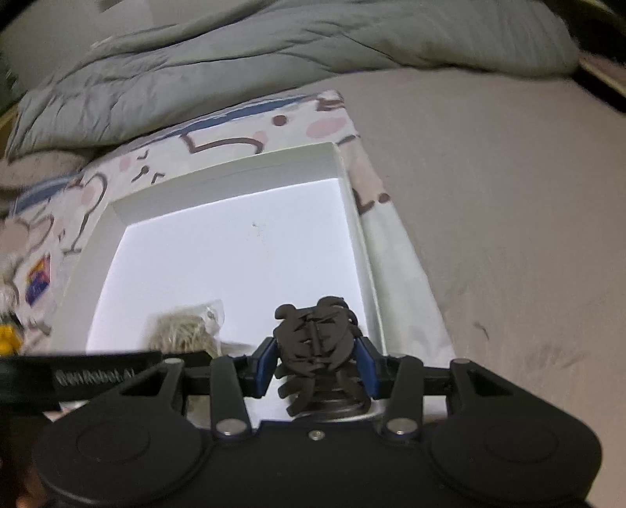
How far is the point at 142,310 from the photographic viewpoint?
26.3 centimetres

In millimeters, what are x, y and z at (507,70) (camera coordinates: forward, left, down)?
(511, -502, -535)

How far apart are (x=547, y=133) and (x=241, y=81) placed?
64.1 centimetres

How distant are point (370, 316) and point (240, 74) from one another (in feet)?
2.019

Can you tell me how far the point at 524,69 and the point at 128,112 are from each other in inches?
41.27

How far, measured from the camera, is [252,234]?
0.975 feet

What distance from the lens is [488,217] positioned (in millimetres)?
283

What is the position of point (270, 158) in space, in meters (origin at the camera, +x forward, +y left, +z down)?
(0.308, 0.055, -0.126)

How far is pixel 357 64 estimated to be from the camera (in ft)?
1.815

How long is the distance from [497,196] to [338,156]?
20.0 centimetres

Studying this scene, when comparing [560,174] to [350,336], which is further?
[560,174]

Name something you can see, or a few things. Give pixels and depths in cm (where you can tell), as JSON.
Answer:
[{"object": "quilt", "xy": [274, 50], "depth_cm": 51.7}, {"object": "black hair ties", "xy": [317, 344]}]

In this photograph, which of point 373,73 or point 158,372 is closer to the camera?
point 158,372

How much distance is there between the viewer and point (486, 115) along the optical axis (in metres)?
0.411

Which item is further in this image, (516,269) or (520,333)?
(516,269)

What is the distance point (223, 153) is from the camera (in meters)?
0.412

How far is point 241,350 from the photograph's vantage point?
225mm

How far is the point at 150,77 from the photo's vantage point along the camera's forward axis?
1.771 ft
